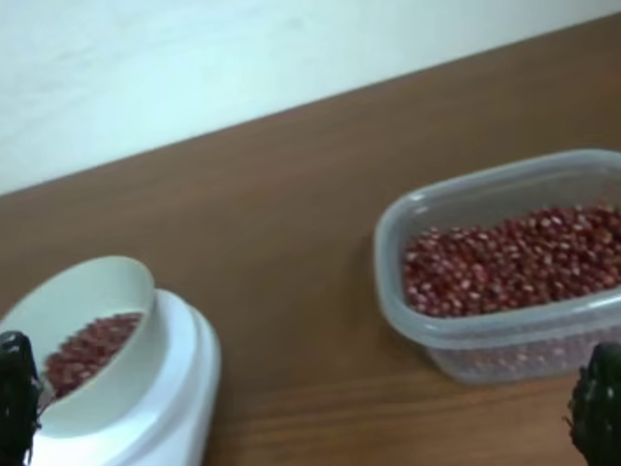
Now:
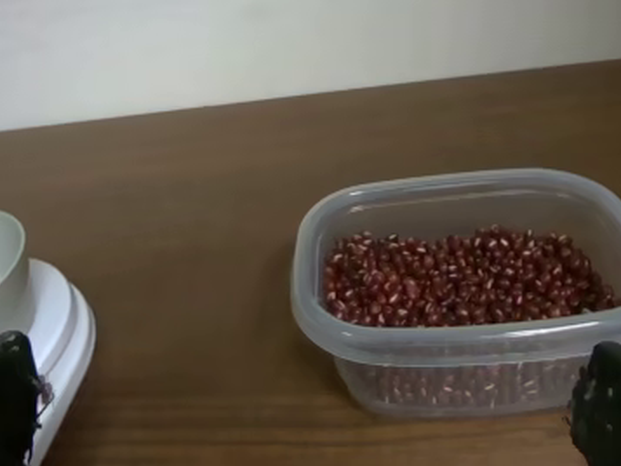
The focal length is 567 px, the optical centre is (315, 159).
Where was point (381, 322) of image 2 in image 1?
[458, 307]
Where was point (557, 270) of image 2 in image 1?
[607, 239]
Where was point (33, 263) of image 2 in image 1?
[158, 293]
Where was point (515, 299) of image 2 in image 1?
[573, 271]
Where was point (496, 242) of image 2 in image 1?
[549, 221]
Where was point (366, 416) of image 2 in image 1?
[456, 385]
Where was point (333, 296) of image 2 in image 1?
[413, 291]
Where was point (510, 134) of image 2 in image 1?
[552, 101]
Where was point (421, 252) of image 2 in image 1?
[484, 239]
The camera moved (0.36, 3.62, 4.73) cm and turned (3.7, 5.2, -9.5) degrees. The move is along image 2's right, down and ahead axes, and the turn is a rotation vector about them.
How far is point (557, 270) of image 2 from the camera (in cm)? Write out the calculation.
Same point in image 1: (607, 239)
Lens distortion: small
Corrected for the turn = (607, 239) rotated by (-3.7, -5.2, 9.5) degrees = (529, 315)
Parallax in y = 315 - 270 = 45 px
Pixels from centre = 315 - 159 = 156 px
Depth = (focal length * move down - pixels from centre * move ahead) / parallax = (567 * 3.62 - 156 * 4.73) / 45 = (2052.54 - 737.88) / 45 = 1314.66 / 45 = 29.2 cm
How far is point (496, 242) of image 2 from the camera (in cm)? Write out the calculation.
Same point in image 1: (549, 221)
Lens distortion: small
Corrected for the turn = (549, 221) rotated by (-3.7, -5.2, 9.5) degrees = (477, 289)
Parallax in y = 289 - 242 = 47 px
Pixels from centre = 289 - 159 = 130 px
Depth = (focal length * move down - pixels from centre * move ahead) / parallax = (567 * 3.62 - 130 * 4.73) / 47 = (2052.54 - 614.9) / 47 = 1437.64 / 47 = 30.6 cm
